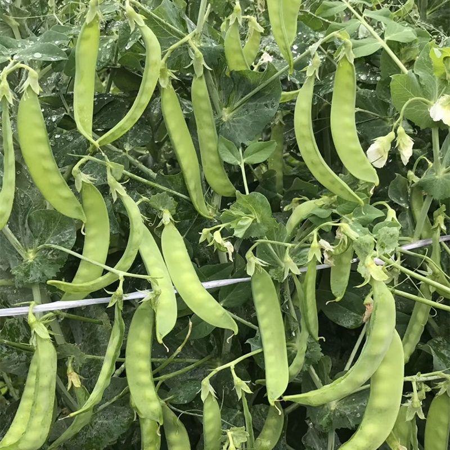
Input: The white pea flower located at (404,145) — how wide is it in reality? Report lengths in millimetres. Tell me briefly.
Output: Maybe 11 mm.
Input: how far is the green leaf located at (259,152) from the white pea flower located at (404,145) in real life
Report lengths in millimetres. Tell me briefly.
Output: roughly 92 mm
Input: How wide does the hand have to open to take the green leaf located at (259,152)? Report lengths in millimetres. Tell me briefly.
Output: Best guess: 13 mm.
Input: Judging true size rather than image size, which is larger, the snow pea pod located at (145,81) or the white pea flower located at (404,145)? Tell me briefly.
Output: The snow pea pod wins.
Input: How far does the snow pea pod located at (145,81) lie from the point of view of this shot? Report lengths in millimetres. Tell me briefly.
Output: Roughly 458 mm.
